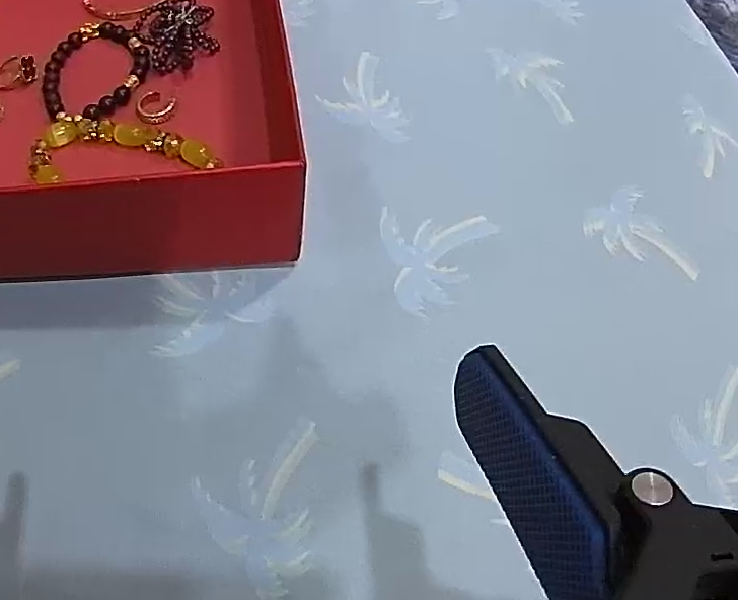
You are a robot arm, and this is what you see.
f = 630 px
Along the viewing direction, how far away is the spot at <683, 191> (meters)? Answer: The distance from the camera to the spot at <683, 191> is 0.263 m.
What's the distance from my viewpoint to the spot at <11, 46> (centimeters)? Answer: The z-distance from the camera to the spot at <11, 46> is 26.5 cm.
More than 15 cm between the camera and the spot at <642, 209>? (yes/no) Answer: Yes.
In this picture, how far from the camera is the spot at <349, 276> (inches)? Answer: Along the camera's viewing axis, the spot at <349, 276> is 8.7 in out.
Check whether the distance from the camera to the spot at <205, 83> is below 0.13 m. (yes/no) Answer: No.
